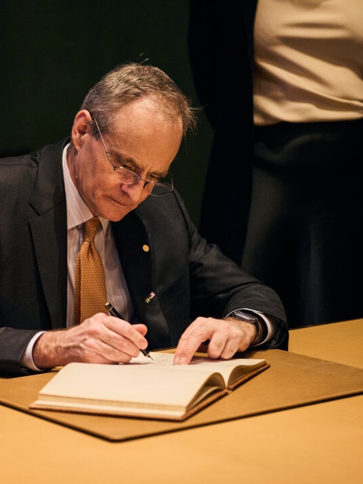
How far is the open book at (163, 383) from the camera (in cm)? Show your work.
Endpoints: (30, 407), (268, 363)
Physical size ≈ 39.0 cm
Apparent size = √((268 − 30)² + (407 − 363)²) = 242 px
Focal length ≈ 1030 px
Depth = focal length × physical size / apparent size = 1030 × 39.0 / 242 = 166.0 cm
